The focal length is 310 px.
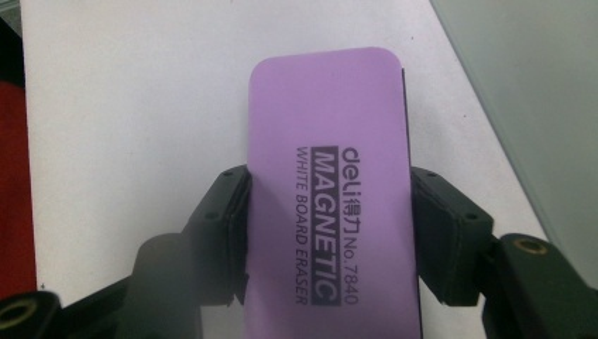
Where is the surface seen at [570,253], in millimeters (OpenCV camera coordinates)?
(100, 31, 112)

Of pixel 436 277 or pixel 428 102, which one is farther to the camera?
pixel 428 102

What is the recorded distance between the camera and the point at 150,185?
0.132 m

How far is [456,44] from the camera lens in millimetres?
140

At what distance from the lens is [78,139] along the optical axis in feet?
0.457

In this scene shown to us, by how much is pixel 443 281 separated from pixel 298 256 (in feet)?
0.115

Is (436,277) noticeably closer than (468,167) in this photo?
Yes

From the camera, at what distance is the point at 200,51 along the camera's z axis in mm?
148

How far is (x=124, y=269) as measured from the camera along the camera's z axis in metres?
0.124

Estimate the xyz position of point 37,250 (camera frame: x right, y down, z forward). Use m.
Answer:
(-0.110, 0.034, 0.128)

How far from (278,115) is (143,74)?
0.096 m

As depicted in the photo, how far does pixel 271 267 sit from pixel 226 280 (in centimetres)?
1.4

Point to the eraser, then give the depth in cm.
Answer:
(329, 205), 8.0 cm

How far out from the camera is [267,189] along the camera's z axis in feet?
0.276

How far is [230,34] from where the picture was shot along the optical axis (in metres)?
0.149

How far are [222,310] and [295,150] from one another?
0.066 m

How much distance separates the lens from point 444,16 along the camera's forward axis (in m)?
0.142
